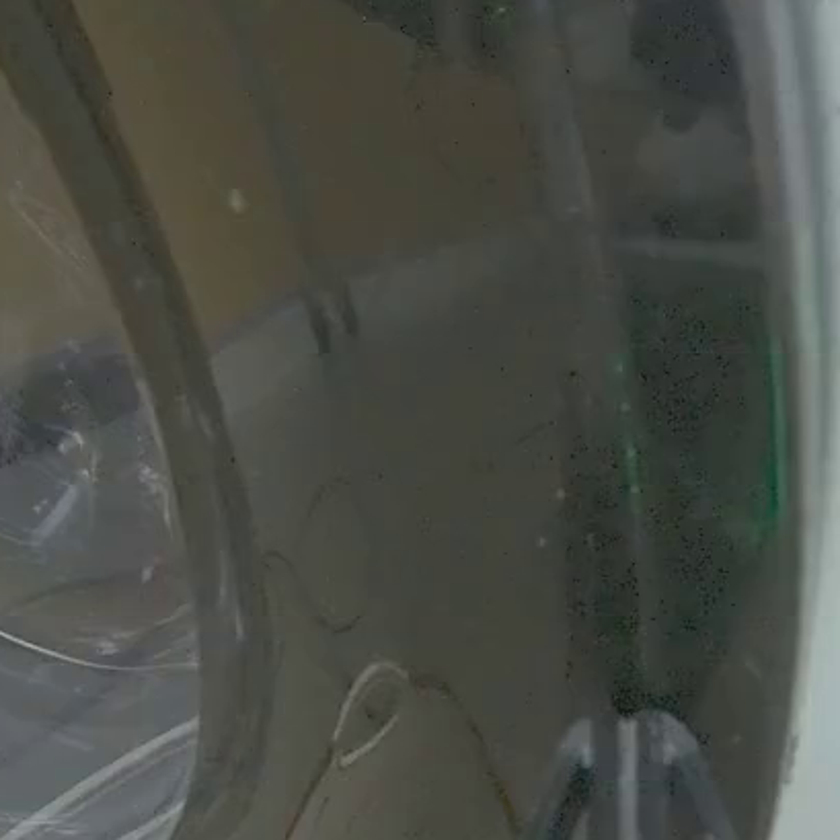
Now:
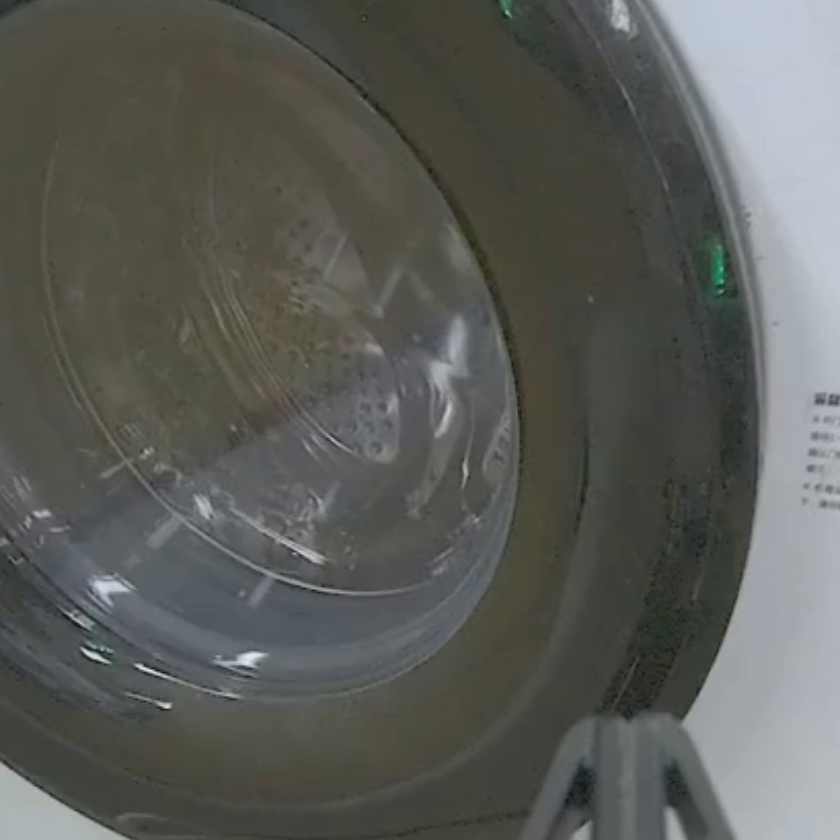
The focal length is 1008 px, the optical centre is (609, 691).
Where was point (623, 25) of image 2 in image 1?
out of view
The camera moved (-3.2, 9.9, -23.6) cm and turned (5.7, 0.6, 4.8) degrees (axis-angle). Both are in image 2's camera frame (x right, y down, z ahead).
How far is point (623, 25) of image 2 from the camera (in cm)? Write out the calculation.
In image 1: out of view, so can't triangulate
Depth by eye ≈ 28.8 cm
